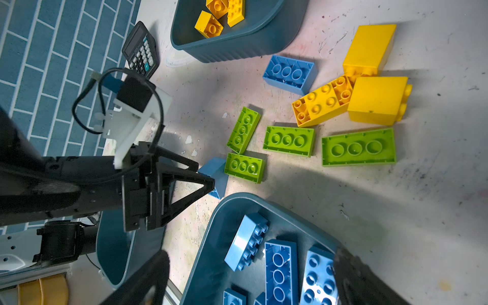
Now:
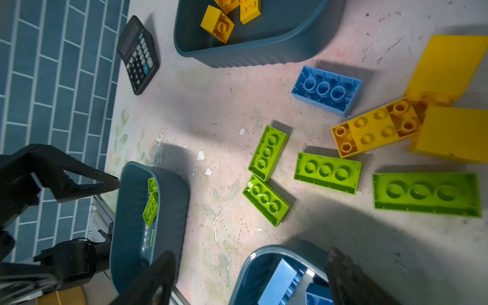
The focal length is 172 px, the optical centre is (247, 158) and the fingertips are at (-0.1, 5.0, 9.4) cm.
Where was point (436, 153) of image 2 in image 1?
[361, 112]
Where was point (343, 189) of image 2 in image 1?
[300, 153]
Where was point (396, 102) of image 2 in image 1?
[338, 78]
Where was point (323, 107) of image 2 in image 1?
[287, 88]
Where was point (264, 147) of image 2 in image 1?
[241, 126]
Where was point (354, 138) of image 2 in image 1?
[308, 109]
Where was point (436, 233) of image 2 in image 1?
[369, 183]
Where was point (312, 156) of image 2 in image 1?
[278, 129]
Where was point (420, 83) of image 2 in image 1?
[351, 61]
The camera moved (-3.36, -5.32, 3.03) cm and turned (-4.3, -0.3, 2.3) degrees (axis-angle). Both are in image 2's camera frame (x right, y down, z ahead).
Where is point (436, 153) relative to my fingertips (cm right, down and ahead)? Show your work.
Same point in image 1: (361, 112)
Lens distortion: small
Without the rotation = (361, 112) rotated by (4.3, 0.3, -2.3) degrees = (363, 93)
Shift in x = 363 - 436 = -73 px
Pixels from centre = 363 - 247 = 116 px
Depth = (focal length * move right - pixels from centre * move ahead) / shift = (172 * (-3.36) - 116 * 3.03) / (-73) = (-577.92 - 351.48) / (-73) = -929.4 / (-73) = 12.7 cm
Right of the camera = (x - centre x) * depth / focal length = (436 - 247) * 12.7 / 172 = 14.0 cm
Down from the camera = (y - centre y) * depth / focal length = (153 - 158) * 12.7 / 172 = -0.4 cm
From the fingertips = (right, down, depth) - fingertips = (14.0, -0.4, 12.7) - (-0.1, 5.0, 9.4) = (14.1, -5.4, 3.3) cm
Would closing now pinch that exact spot? no
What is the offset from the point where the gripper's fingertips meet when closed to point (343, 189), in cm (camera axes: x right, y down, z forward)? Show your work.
Same point in image 1: (300, 153)
Lens distortion: small
Without the rotation = (300, 153) rotated by (4.3, 0.3, -2.3) degrees = (301, 138)
Shift in y = 138 - 189 = -51 px
Pixels from centre = 138 - 158 = -20 px
Depth = (focal length * move down - pixels from centre * move ahead) / shift = (172 * (-5.32) - (-20) * 3.03) / (-51) = (-915.04 - (-60.6)) / (-51) = -854.44 / (-51) = 16.8 cm
Right of the camera ≈ 9.4 cm
Down from the camera ≈ 2.7 cm
From the fingertips = (right, down, depth) - fingertips = (9.4, 2.7, 16.8) - (-0.1, 5.0, 9.4) = (9.5, -2.3, 7.4) cm
Would closing now pinch that exact spot? no
